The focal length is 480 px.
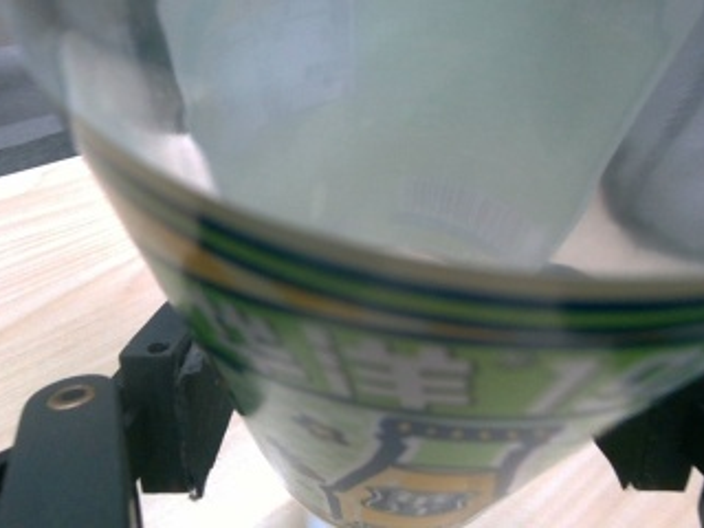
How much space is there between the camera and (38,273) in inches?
9.03

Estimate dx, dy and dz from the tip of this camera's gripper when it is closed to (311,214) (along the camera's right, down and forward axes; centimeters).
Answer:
(-2.1, -2.2, 2.2)

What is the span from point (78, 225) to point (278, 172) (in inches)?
6.60

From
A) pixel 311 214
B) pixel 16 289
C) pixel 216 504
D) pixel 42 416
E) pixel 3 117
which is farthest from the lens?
pixel 3 117

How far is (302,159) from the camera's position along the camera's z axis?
0.460ft

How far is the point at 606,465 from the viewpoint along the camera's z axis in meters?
0.200

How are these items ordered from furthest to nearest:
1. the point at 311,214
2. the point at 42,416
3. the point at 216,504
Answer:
the point at 216,504 > the point at 311,214 > the point at 42,416

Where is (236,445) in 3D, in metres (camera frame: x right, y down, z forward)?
(-0.046, 0.072, 0.188)

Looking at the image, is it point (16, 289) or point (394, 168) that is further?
point (16, 289)

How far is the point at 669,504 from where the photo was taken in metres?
0.193

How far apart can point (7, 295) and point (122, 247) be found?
54 millimetres

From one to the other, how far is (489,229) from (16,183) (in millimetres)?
264

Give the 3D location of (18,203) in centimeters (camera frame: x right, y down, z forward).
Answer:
(-18.1, -3.3, 25.7)

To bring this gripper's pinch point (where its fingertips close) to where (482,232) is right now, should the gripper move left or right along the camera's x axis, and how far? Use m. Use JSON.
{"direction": "right", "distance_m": 0.029}

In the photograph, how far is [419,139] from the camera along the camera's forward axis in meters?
0.141

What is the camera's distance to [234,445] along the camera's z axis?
188 mm

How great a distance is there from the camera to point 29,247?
0.784 ft

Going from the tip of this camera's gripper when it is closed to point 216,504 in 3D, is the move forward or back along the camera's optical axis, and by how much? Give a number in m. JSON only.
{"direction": "forward", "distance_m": 0.060}

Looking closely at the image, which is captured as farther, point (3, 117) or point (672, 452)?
point (3, 117)

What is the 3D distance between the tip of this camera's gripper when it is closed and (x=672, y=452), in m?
0.061

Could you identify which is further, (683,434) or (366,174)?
(366,174)

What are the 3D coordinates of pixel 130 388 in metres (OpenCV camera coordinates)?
(-0.032, 0.018, 0.069)

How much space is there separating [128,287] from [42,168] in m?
0.109

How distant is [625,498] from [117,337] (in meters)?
0.225

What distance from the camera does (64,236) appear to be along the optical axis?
246 millimetres

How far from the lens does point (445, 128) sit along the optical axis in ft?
0.465
